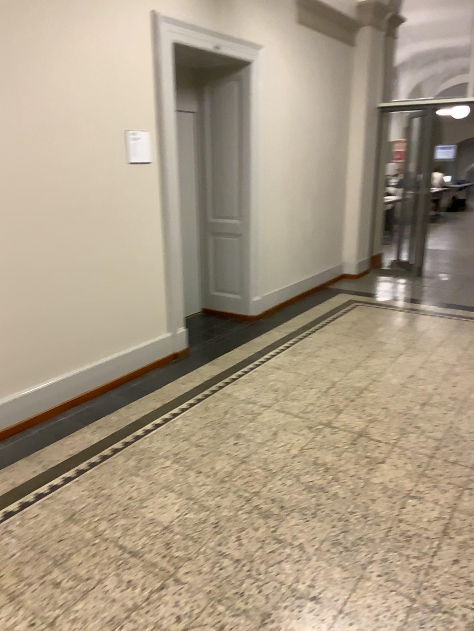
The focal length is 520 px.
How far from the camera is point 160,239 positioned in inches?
155

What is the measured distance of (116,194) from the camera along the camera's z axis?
137 inches

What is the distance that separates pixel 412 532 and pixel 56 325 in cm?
229

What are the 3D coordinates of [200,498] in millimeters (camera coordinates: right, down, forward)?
(-169, 888, 2447)

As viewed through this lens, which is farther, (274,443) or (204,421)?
(204,421)

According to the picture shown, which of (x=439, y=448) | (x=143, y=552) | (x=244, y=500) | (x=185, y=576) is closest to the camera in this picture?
(x=185, y=576)

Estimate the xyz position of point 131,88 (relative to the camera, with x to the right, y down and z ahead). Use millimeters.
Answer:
(-694, -1453, 3449)

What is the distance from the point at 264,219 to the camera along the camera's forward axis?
496 centimetres

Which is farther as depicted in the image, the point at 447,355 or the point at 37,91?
the point at 447,355

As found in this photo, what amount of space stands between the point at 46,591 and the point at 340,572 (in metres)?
1.10

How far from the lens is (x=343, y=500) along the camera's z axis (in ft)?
7.95

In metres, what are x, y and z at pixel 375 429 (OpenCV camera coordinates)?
(0.81, 0.70, 3.06)

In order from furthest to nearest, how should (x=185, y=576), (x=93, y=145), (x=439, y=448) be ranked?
(x=93, y=145) → (x=439, y=448) → (x=185, y=576)

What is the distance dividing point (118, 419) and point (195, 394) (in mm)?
572

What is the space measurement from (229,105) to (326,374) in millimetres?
2642

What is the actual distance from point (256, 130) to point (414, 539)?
3.67m

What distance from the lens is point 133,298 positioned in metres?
3.77

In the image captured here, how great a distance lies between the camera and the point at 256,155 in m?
4.78

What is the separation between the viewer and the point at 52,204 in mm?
3074

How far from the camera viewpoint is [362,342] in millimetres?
4434

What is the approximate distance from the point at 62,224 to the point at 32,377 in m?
0.94

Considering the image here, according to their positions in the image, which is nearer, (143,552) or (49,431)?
(143,552)

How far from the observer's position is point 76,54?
3.06m
